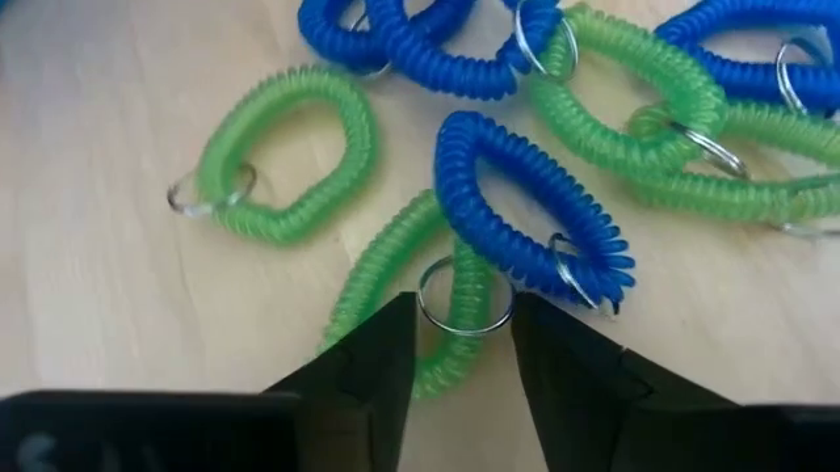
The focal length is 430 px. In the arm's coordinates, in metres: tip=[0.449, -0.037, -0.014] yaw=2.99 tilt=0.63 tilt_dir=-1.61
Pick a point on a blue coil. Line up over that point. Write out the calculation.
Blue coil: at (525, 211)
Spot straight below the gripper: (462, 314)
Gap right in the image ~ 0.015 m
Gap up in the image ~ 0.022 m
Image right, in the arm's axes = (cos(yaw), sin(yaw)) = (cos(2.99), sin(2.99)) = (-0.989, 0.151)
Image up, in the arm's axes = (-sin(yaw), cos(yaw)) = (-0.151, -0.989)
Move = gap right * image right + gap up * image up = 0.015 * (-0.989, 0.151) + 0.022 * (-0.151, -0.989) = (-0.018, -0.019) m
Target = tip + move = (0.449, -0.037) + (-0.018, -0.019) = (0.431, -0.056) m
Distance to move = sqrt((-0.018)**2 + (-0.019)**2) = 0.026 m
Lined up to begin with (within 0.02 m)? 0.026 >= 0.02, so no
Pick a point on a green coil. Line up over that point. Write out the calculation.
Green coil: at (382, 281)
Spot straight below the gripper: (462, 314)
Gap right in the image ~ -0.017 m
Gap up in the image ~ 0.005 m
Image right, in the arm's axes = (cos(yaw), sin(yaw)) = (cos(2.99), sin(2.99)) = (-0.989, 0.151)
Image up, in the arm's axes = (-sin(yaw), cos(yaw)) = (-0.151, -0.989)
Move = gap right * image right + gap up * image up = -0.017 * (-0.989, 0.151) + 0.005 * (-0.151, -0.989) = (0.016, -0.008) m
Target = tip + move = (0.449, -0.037) + (0.016, -0.008) = (0.465, -0.045) m
Distance to move = sqrt(0.016**2 + (-0.008)**2) = 0.018 m
Lined up to begin with (within 0.02 m)? 0.018 < 0.02, so yes
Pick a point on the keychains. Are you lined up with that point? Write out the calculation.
Keychains: at (525, 146)
Spot straight below the gripper: (462, 314)
Gap right in the image ~ 0.014 m
Gap up in the image ~ 0.033 m
Image right, in the arm's axes = (cos(yaw), sin(yaw)) = (cos(2.99), sin(2.99)) = (-0.989, 0.151)
Image up, in the arm's axes = (-sin(yaw), cos(yaw)) = (-0.151, -0.989)
Move = gap right * image right + gap up * image up = 0.014 * (-0.989, 0.151) + 0.033 * (-0.151, -0.989) = (-0.019, -0.031) m
Target = tip + move = (0.449, -0.037) + (-0.019, -0.031) = (0.430, -0.068) m
Distance to move = sqrt((-0.019)**2 + (-0.031)**2) = 0.036 m
Lined up (within 0.02 m)? 0.036 >= 0.02, so no
